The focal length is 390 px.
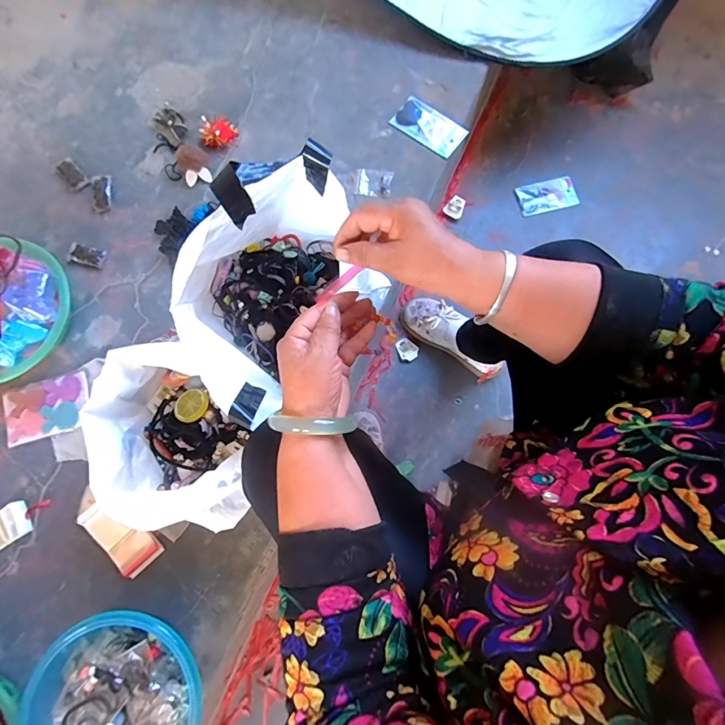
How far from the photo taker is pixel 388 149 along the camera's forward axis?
2.500 ft

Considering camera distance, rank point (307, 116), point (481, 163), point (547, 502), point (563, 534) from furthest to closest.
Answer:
1. point (481, 163)
2. point (307, 116)
3. point (547, 502)
4. point (563, 534)

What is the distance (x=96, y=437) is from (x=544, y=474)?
53.1 centimetres

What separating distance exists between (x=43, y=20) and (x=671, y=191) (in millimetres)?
1484

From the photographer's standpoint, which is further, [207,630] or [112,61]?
[112,61]

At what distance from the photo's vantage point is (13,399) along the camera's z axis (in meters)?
0.662

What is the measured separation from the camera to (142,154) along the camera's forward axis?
0.762 m

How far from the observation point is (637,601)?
17.4cm

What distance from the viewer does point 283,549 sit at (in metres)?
0.303

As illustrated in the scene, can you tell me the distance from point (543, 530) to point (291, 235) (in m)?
0.567

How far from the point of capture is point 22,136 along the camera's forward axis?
2.541 feet

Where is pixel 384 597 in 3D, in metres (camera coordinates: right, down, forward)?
(0.016, 0.178, 0.297)

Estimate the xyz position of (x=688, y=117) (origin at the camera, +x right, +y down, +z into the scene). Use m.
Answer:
(0.831, -0.626, 1.003)

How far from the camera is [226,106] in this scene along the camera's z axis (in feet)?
2.553

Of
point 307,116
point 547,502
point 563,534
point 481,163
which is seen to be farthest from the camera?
point 481,163

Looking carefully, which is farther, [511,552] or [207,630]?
[207,630]

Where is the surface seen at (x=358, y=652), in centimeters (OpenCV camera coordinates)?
(-0.3, 20.0, 27.2)

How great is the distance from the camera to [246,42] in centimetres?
82.2

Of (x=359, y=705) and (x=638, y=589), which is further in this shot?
(x=359, y=705)

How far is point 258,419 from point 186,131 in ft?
2.043

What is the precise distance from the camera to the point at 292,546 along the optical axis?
11.77 inches

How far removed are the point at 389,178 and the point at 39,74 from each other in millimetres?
770

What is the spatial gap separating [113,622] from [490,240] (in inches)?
39.08
